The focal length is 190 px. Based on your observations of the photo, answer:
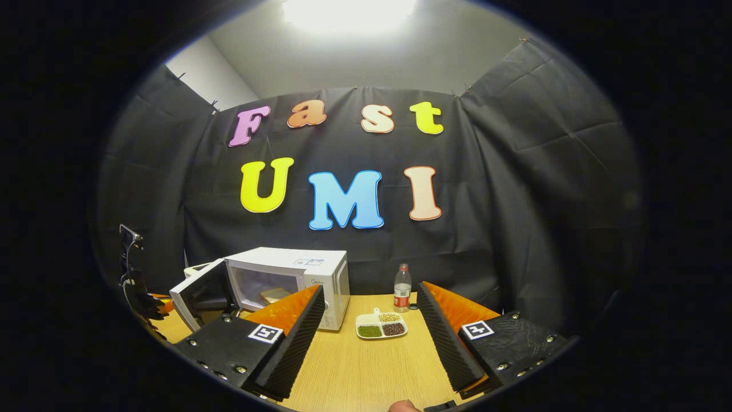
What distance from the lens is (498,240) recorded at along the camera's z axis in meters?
0.714

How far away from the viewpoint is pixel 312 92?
3.019 ft

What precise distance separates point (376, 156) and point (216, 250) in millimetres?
1077

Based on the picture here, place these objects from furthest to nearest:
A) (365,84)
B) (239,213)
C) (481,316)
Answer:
(365,84) → (239,213) → (481,316)

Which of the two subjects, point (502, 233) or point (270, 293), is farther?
point (502, 233)

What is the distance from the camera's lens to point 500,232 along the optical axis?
698mm

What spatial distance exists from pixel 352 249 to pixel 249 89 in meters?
2.830

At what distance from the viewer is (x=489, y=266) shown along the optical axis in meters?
0.747

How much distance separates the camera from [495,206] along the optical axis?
735 mm

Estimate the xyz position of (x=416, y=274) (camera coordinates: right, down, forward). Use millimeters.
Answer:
(229, 351, 807)

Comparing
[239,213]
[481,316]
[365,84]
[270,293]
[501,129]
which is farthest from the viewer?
[365,84]

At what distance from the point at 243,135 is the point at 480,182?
1.385 metres

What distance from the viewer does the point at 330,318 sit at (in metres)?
0.435

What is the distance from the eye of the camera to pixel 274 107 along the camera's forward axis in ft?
2.893

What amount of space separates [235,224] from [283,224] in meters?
0.296

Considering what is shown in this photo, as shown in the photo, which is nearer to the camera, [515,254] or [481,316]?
[481,316]

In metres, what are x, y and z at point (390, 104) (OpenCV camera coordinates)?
(0.137, -0.715, 0.930)

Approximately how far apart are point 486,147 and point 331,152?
820 millimetres

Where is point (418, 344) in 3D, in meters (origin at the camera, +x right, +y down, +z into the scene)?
(0.139, 0.421, 0.362)

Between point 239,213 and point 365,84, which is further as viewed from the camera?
point 365,84

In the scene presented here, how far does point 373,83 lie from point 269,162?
1.920 m

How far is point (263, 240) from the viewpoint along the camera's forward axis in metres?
0.795

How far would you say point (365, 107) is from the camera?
36.04 inches
